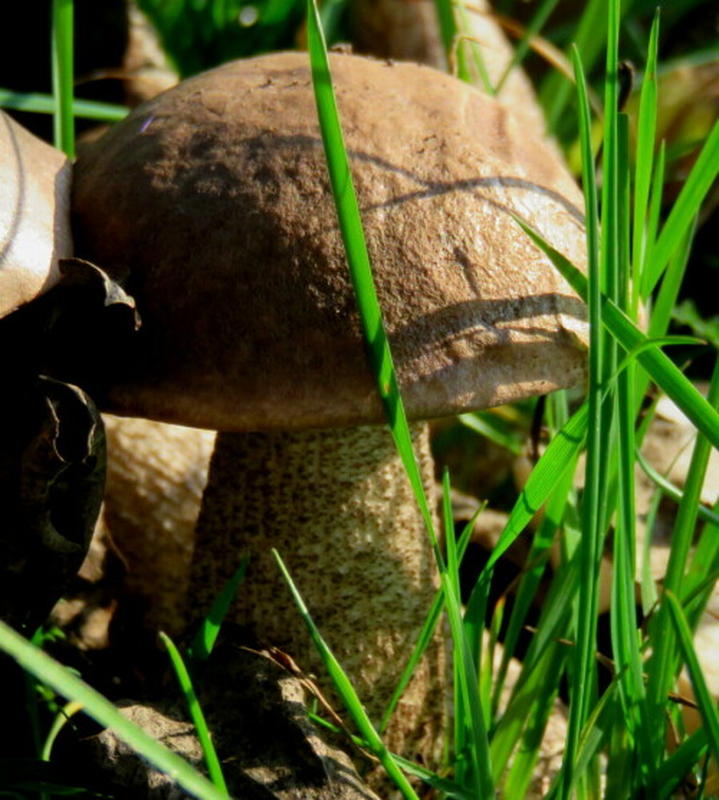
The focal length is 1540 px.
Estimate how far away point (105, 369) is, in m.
0.241
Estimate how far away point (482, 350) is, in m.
0.236
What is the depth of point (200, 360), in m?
0.233
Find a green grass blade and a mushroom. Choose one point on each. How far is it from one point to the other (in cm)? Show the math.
Green grass blade: pixel (594, 452), depth ≈ 21.3 cm
Mushroom: pixel (298, 330), depth ≈ 23.3 cm
Gap across the image ≈ 4.5 cm
Depth gap = 23.3 − 21.3 = 2.0 cm
Total distance = √(gap across the image² + depth gap²) = √(4.5² + 2.0²) = 4.9 cm
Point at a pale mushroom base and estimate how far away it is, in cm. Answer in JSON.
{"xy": [331, 563], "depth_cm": 27.5}
